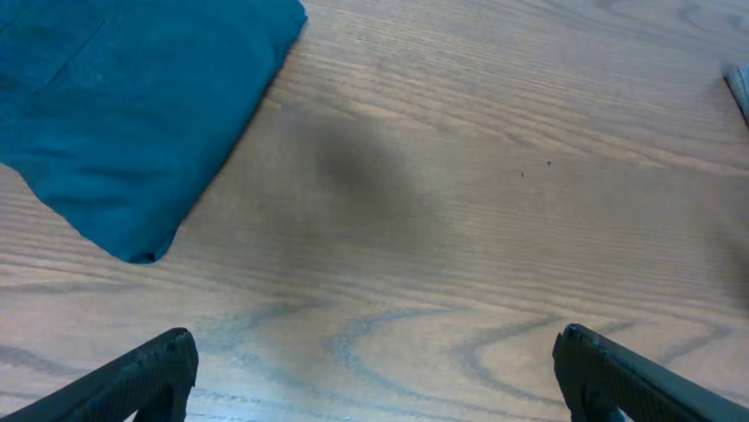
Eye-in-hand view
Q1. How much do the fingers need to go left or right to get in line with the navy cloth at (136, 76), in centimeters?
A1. Left 21.1 cm

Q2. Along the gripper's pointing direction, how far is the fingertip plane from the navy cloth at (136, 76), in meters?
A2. 0.276 m

